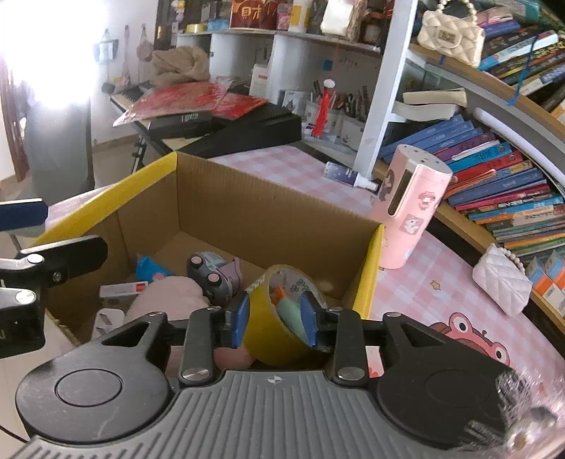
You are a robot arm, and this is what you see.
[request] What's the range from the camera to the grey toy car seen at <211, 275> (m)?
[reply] 0.245
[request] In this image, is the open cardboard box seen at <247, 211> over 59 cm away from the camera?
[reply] nope
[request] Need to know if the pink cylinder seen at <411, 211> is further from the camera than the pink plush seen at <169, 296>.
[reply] yep
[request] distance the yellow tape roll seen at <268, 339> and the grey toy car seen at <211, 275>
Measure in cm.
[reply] 8.6
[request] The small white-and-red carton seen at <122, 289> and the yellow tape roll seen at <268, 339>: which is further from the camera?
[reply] small white-and-red carton
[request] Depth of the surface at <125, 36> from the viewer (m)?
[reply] 1.550
